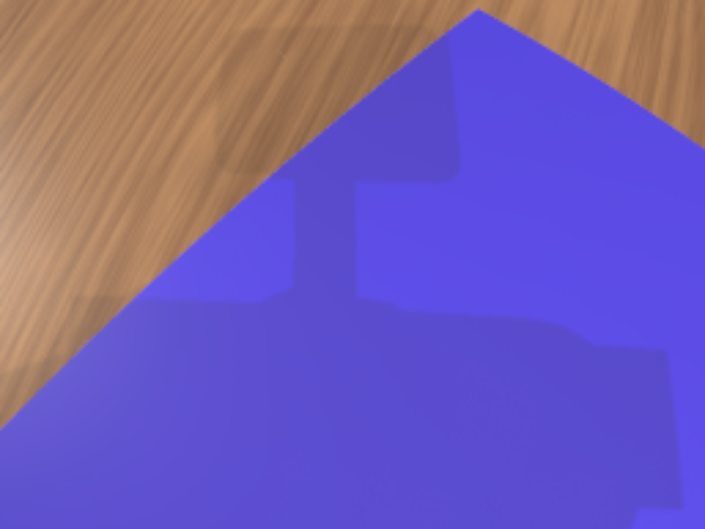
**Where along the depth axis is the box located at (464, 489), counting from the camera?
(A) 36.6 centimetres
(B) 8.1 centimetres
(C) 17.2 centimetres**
(C) 17.2 centimetres

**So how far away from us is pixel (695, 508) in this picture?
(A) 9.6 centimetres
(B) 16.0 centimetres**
(B) 16.0 centimetres

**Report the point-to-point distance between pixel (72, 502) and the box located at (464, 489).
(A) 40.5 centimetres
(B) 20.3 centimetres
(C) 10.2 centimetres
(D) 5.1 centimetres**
(C) 10.2 centimetres

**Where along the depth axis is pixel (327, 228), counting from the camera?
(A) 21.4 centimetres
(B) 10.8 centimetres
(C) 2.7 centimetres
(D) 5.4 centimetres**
(A) 21.4 centimetres

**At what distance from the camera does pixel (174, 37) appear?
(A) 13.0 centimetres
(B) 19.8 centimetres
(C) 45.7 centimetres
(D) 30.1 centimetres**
(D) 30.1 centimetres

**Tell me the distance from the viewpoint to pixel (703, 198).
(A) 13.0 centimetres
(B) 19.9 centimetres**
(B) 19.9 centimetres

